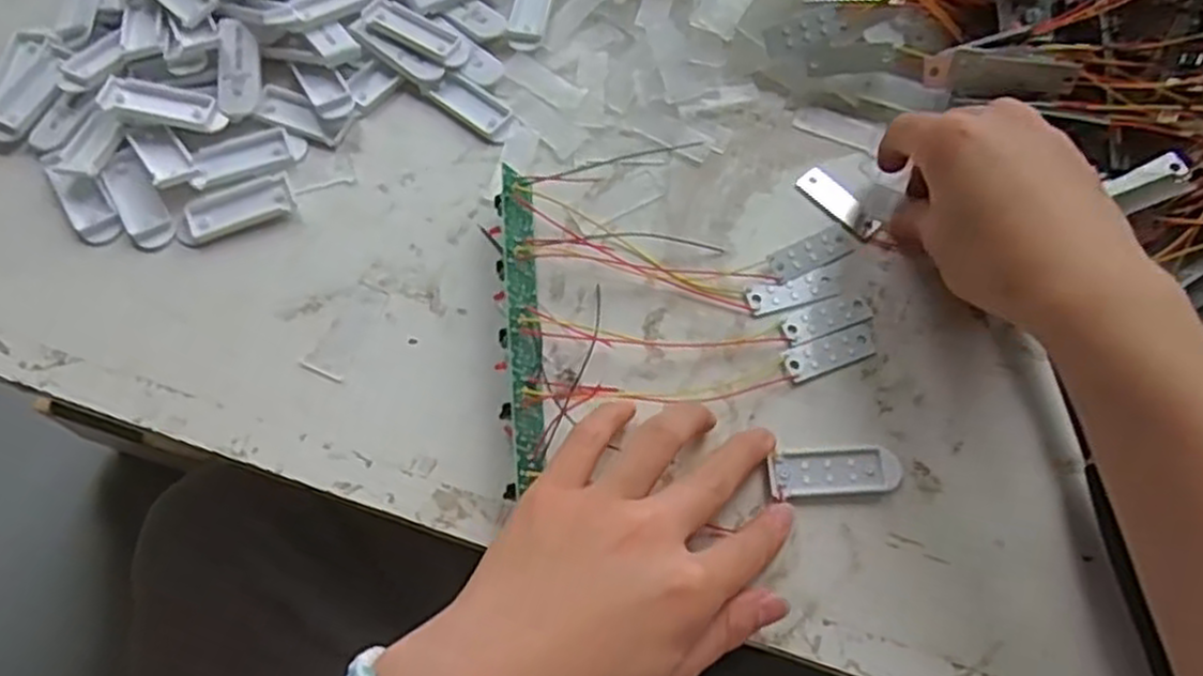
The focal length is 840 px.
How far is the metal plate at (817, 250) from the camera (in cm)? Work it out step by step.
Endpoints: (771, 272), (851, 235)
Physical size ≈ 4.3 cm
Size in the image = sqrt((851 - 771)^2 + (272 - 235)^2) = 88 px
Depth = focal length * physical size / size in the image = 840 * 4.3 / 88 = 41.0 cm
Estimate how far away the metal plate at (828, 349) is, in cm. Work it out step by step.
Endpoints: (783, 369), (873, 336)
Physical size ≈ 4.4 cm
Size in the image = sqrt((873 - 783)^2 + (369 - 336)^2) = 96 px
Depth = focal length * physical size / size in the image = 840 * 4.4 / 96 = 38.5 cm
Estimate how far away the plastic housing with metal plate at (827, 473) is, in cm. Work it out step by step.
Endpoints: (767, 477), (902, 467)
Physical size ≈ 5.9 cm
Size in the image = sqrt((902 - 767)^2 + (477 - 467)^2) = 135 px
Depth = focal length * physical size / size in the image = 840 * 5.9 / 135 = 36.7 cm
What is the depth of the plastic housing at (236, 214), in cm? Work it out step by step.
Endpoints: (179, 230), (289, 191)
Physical size ≈ 5.7 cm
Size in the image = sqrt((289 - 179)^2 + (230 - 191)^2) = 117 px
Depth = focal length * physical size / size in the image = 840 * 5.7 / 117 = 40.9 cm
